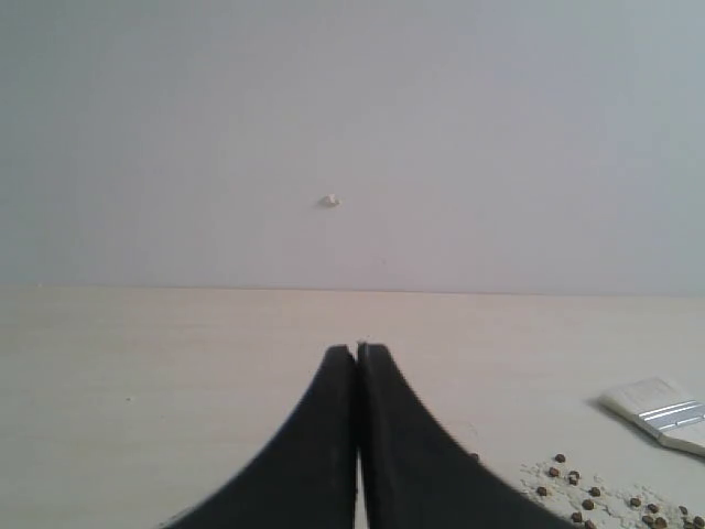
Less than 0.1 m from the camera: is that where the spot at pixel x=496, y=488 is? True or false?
True

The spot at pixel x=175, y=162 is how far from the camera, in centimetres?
Around 61.0 cm.

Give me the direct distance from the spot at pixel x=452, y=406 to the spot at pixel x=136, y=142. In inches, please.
About 16.8 in.

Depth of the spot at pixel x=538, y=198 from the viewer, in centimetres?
I'd say 73.8 cm.

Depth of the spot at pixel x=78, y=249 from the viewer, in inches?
The camera is 24.8 in from the spot at pixel x=78, y=249.

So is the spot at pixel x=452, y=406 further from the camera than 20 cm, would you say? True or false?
True

